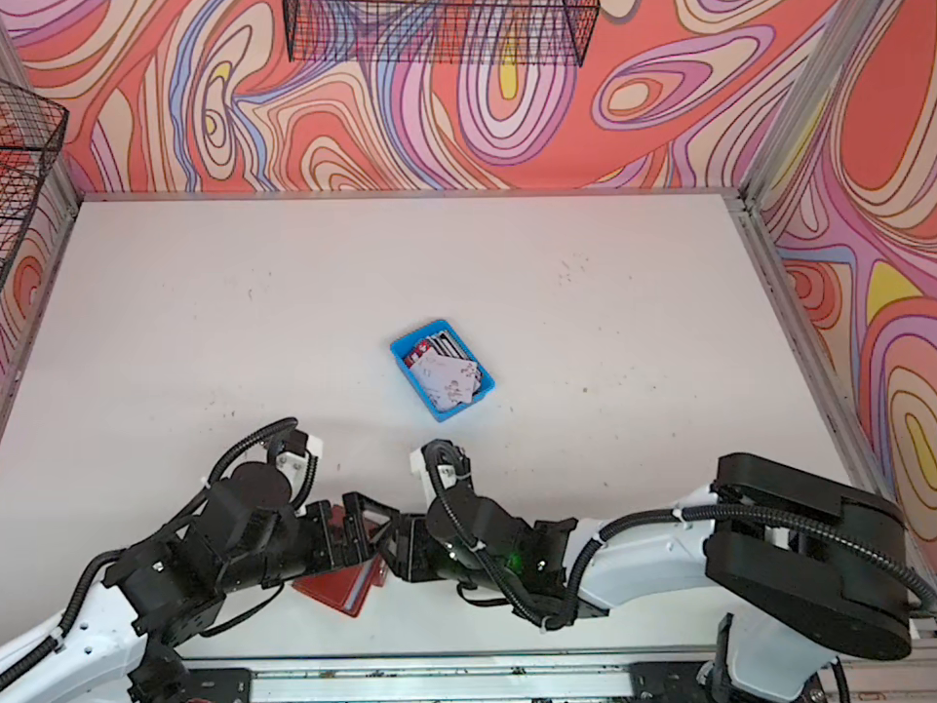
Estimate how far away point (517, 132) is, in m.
1.198
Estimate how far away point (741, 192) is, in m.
1.285
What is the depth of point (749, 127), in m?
1.196
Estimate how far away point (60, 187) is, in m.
1.225
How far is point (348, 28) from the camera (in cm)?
105.2
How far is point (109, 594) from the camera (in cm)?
56.5
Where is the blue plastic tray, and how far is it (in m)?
(401, 349), 1.008 m
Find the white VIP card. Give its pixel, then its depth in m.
(451, 381), 0.955 m
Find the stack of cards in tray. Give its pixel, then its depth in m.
(440, 349), 0.993 m
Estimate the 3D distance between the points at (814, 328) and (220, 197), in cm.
100.6
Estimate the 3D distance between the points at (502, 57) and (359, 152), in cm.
28.9
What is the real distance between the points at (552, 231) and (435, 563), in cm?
63.9
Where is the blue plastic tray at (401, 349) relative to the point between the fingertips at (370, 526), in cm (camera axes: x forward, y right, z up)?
22.5, 3.8, 16.7
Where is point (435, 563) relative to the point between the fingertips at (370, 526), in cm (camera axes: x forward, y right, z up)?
-3.6, 6.8, -2.6
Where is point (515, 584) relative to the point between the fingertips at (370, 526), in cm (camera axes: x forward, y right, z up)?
-12.4, 13.6, -0.9
